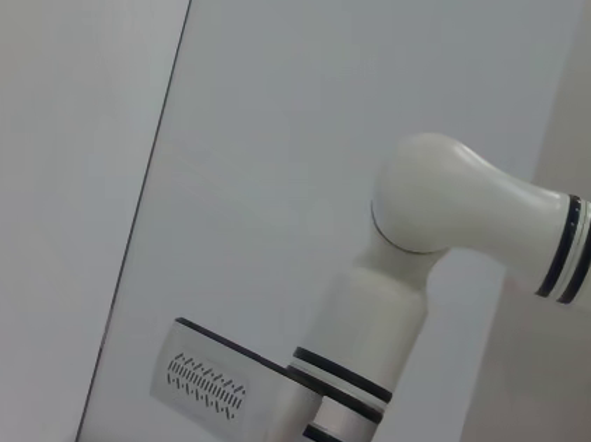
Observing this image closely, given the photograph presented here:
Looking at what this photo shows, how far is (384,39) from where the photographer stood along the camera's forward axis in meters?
0.909

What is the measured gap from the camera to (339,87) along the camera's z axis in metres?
0.915

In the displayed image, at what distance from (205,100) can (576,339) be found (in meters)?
1.186

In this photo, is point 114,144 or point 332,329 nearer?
point 332,329

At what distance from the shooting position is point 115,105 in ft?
2.713

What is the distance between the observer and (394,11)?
90.8 cm

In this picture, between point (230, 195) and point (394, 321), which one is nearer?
point (394, 321)

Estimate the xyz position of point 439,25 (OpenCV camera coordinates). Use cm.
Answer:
(15.0, -20.5, 90.3)

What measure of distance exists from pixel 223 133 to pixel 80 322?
0.832ft

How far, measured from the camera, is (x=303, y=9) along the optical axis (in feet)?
3.017

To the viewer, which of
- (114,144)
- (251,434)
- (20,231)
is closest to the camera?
(251,434)

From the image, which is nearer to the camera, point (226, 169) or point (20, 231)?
point (20, 231)

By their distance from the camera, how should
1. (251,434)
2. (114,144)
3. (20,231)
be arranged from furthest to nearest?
(114,144)
(20,231)
(251,434)

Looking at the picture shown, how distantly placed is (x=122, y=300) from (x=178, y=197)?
0.429 feet

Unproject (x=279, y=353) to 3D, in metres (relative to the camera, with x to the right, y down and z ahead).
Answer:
(-0.017, 0.143, 0.921)

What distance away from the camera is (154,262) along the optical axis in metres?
0.941

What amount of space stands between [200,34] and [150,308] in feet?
1.015

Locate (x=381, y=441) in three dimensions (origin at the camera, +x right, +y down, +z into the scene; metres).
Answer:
(0.089, 0.230, 0.904)

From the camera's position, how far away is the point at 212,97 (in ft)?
3.061

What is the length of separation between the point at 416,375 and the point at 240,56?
0.390 metres

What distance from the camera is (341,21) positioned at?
0.915 m

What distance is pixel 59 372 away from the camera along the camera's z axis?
2.828ft

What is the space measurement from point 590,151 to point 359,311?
1.572 m
